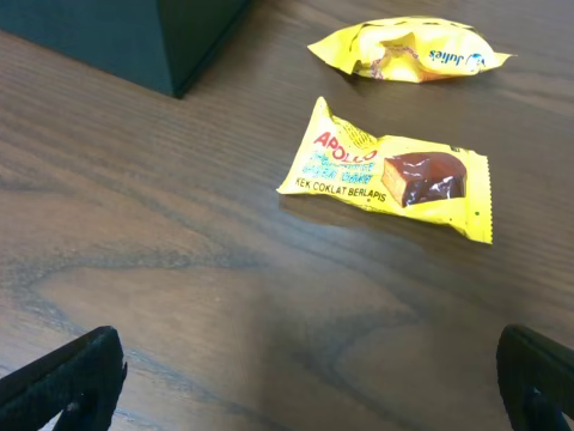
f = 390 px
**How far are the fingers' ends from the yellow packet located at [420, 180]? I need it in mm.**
127 mm

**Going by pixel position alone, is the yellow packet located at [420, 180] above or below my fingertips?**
above

